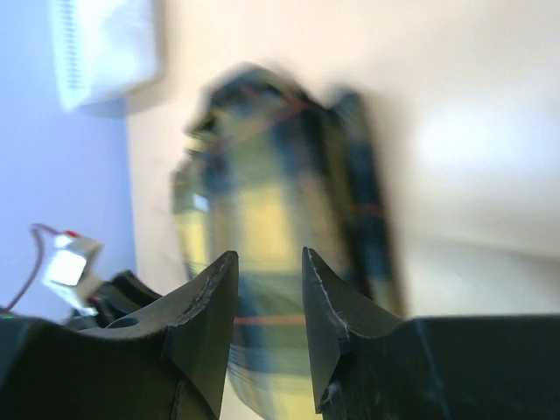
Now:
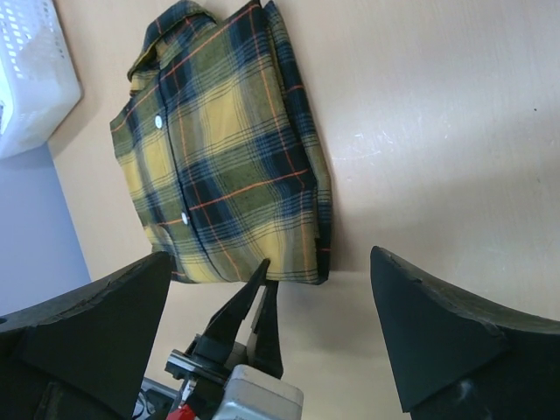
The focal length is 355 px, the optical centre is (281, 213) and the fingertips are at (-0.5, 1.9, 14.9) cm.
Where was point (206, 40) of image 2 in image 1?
[253, 133]
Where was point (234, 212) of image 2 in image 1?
[265, 341]
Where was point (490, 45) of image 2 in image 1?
out of view
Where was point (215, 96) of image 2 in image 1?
[258, 202]
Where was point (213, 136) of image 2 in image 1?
[250, 247]
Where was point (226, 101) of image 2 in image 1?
[268, 212]
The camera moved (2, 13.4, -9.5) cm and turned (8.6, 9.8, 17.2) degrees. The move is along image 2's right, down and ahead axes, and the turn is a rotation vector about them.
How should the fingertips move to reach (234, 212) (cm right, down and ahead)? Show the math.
Same point in image 1: (265, 341)
Lens distortion: small
Without the rotation = (265, 341) rotated by (-8.6, -9.8, -17.2) degrees = (251, 415)
Shift in y = 415 - 212 = 203 px
Pixels from centre = 415 - 213 = 202 px
Depth = (focal length * move down - pixels from centre * move ahead) / shift = (355 * 13.4 - 202 * (-9.5)) / 203 = (4757 - (-1919)) / 203 = 6676 / 203 = 32.9 cm
Right of the camera = (x - centre x) * depth / focal length = (234 - 281) * 32.9 / 355 = -4.4 cm
Down from the camera = (y - centre y) * depth / focal length = (212 - 213) * 32.9 / 355 = -0.1 cm
From the fingertips = (right, down, depth) - fingertips = (-4.4, -0.1, 32.9) - (-0.5, 1.9, 14.9) = (-3.9, -2.0, 18.0) cm
Is that point where the fingertips would close? no
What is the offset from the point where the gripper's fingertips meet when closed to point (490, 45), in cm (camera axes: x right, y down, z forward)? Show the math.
Same point in image 1: out of view, so can't triangulate
Depth by eye ≈ 20.4 cm
Right of the camera = (x - centre x) * depth / focal length = (490 - 281) * 20.4 / 355 = 12.0 cm
Down from the camera = (y - centre y) * depth / focal length = (45 - 213) * 20.4 / 355 = -9.7 cm
From the fingertips = (right, down, depth) - fingertips = (12.0, -9.7, 20.4) - (-0.5, 1.9, 14.9) = (12.5, -11.6, 5.5) cm
Is that point where the fingertips would close? no
